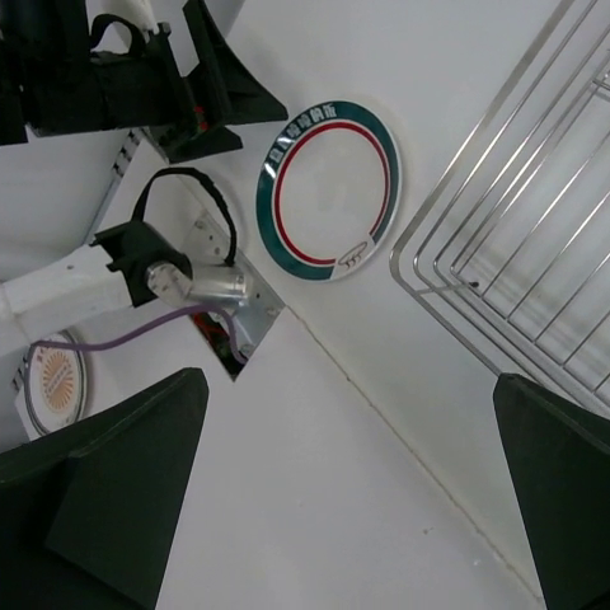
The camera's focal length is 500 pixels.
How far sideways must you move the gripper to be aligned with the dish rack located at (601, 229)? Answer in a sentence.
The lateral shift required before the jaws line up with the dish rack located at (601, 229) is 20.8 cm to the right.
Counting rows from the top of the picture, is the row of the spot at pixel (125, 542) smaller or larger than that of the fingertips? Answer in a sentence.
The row number is larger for the spot at pixel (125, 542).
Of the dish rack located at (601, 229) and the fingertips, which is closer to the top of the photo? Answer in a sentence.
The dish rack located at (601, 229) is nearer the top of the photo than the fingertips.
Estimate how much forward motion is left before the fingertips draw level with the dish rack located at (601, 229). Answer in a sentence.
The along-axis distance from the fingertips to the dish rack located at (601, 229) works out to 23.7 cm.
